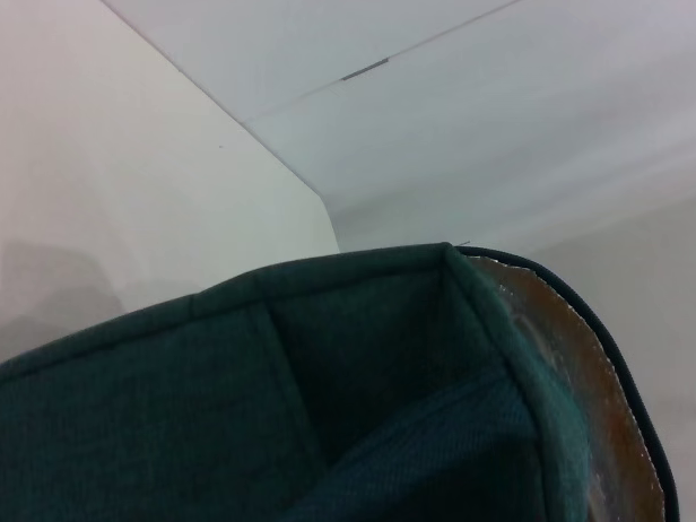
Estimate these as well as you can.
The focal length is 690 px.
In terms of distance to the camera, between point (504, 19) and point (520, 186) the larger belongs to point (520, 186).
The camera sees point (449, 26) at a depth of 22.4 inches.
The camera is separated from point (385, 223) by 40.8 inches.
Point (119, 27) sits 17.4 inches from the camera.
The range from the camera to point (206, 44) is 19.5 inches.
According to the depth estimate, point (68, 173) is 12.9 inches from the camera.
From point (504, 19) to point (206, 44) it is 9.9 inches.
